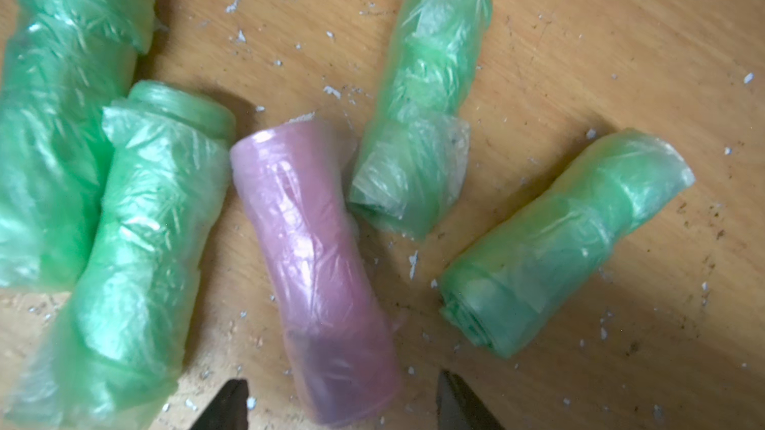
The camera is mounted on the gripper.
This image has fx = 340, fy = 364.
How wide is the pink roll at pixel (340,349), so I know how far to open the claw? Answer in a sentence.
The real width of the pink roll at pixel (340,349) is roughly 3.3 cm.

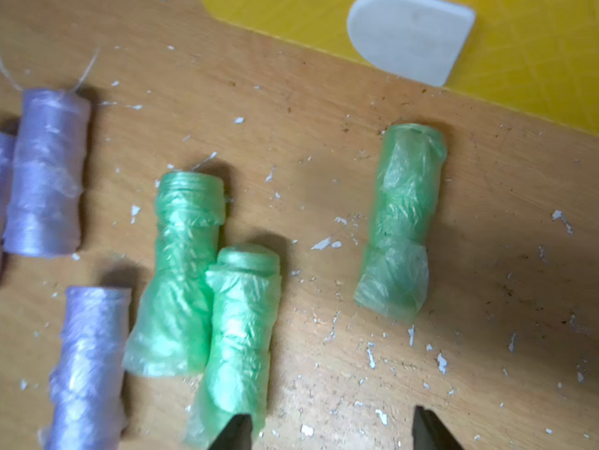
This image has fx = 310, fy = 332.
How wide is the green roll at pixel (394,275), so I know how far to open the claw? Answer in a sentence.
The real width of the green roll at pixel (394,275) is roughly 3.2 cm.

